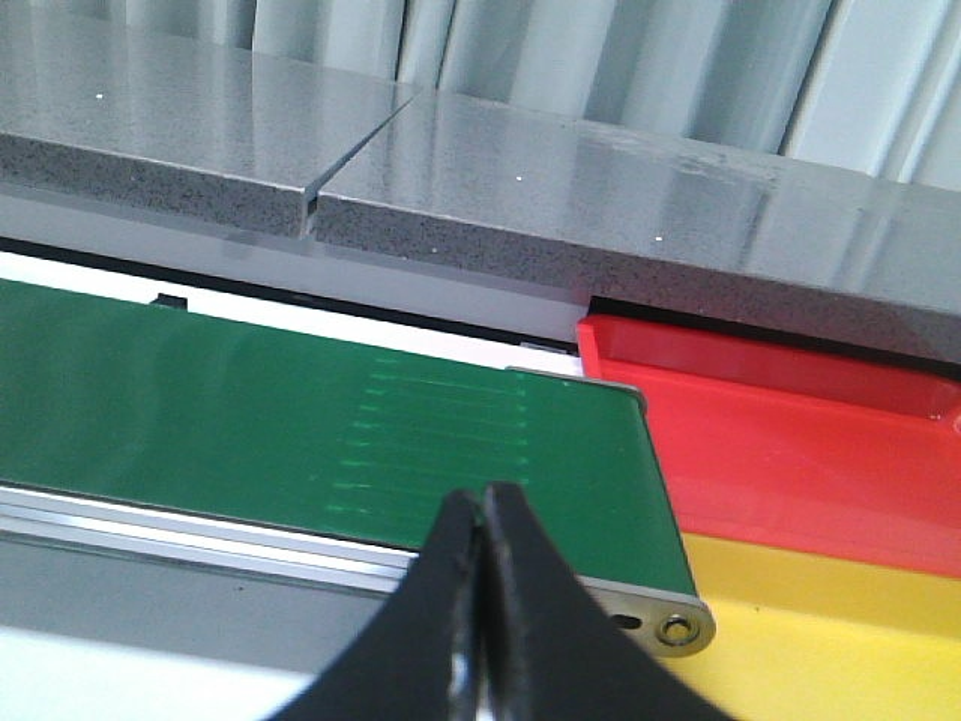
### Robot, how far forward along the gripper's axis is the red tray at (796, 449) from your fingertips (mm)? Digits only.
338

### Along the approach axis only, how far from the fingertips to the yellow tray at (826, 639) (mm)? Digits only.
174

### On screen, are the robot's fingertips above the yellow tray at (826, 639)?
yes

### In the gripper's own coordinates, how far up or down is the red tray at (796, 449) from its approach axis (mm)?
down: 169

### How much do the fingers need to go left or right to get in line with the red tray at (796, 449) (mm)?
right: 213

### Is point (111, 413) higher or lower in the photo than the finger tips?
higher

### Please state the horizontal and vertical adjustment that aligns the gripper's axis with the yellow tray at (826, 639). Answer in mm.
right: 160, down: 178

